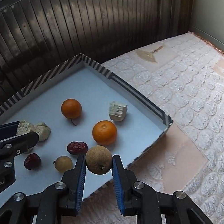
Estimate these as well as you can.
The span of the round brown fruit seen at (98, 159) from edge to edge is 0.023 m.
